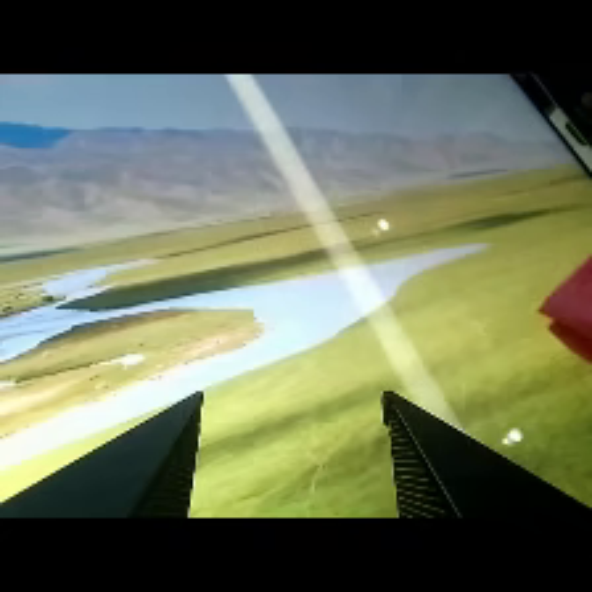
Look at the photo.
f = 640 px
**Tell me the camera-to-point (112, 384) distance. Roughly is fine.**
0.51 meters

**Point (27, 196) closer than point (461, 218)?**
Yes

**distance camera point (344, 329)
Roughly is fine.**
0.62 meters

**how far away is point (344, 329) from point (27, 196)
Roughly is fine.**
0.32 meters

